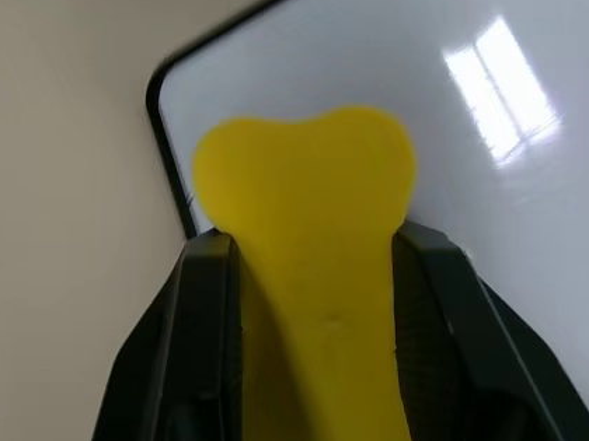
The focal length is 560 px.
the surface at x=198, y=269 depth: 7.8 centimetres
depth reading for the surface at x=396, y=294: 8.9 centimetres
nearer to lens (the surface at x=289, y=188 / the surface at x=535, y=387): the surface at x=535, y=387
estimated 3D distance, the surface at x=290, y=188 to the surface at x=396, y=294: 2.4 centimetres
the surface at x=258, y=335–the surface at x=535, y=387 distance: 4.1 centimetres
